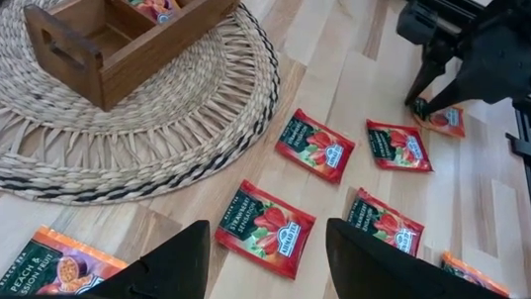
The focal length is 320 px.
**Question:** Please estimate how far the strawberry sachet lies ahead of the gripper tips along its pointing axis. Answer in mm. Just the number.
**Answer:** 151

